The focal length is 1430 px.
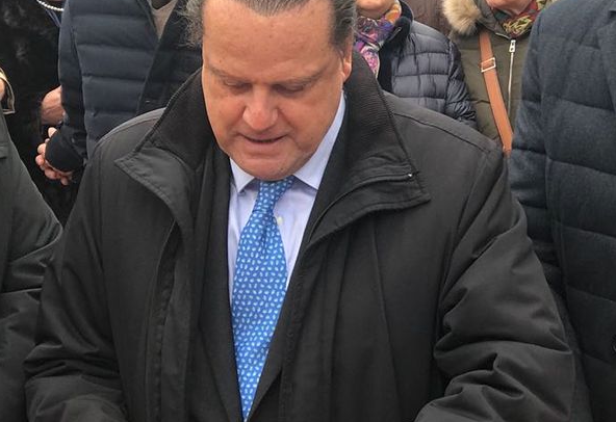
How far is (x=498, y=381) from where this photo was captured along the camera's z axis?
92.1 inches

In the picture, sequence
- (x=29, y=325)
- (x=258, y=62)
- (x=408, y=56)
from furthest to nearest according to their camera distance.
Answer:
1. (x=408, y=56)
2. (x=29, y=325)
3. (x=258, y=62)

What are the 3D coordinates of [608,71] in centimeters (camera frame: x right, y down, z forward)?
(58, -27, 275)

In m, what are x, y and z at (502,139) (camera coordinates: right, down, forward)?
(0.71, -0.26, 5.26)

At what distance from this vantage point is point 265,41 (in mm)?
2375

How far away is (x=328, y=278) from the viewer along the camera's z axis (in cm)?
241

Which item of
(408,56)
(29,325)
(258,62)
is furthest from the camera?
(408,56)

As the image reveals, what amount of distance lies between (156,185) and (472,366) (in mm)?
619

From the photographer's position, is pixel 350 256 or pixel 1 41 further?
pixel 1 41

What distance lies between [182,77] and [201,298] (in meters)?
2.08

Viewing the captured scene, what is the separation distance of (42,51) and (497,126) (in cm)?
203

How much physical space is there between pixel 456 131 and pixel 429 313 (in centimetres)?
33

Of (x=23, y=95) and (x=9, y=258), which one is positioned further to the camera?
(x=23, y=95)

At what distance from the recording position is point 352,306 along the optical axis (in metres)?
2.41

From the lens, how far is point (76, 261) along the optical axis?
2.60 metres

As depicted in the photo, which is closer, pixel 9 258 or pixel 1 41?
pixel 9 258

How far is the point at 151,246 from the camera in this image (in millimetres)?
2489

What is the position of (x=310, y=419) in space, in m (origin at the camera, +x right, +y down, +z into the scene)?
(0.00, 0.35, 2.40)

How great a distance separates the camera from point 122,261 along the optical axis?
99.1 inches

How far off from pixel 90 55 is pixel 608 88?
239cm

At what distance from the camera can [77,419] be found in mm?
2487

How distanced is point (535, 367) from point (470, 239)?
0.24 m

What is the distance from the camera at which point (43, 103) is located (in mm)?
5926
